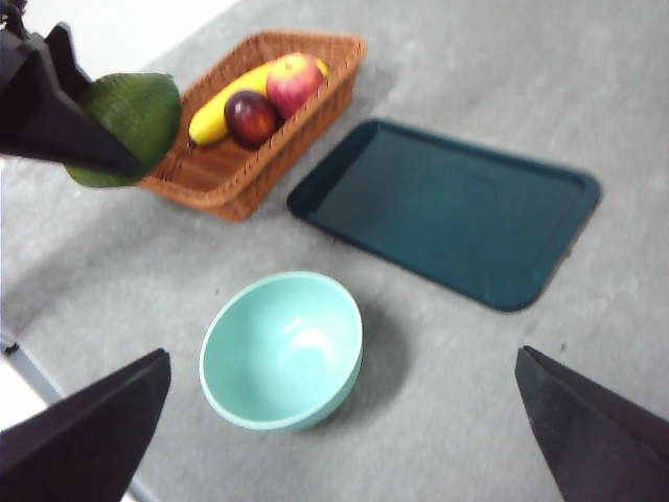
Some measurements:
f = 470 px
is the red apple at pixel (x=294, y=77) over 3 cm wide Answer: Yes.
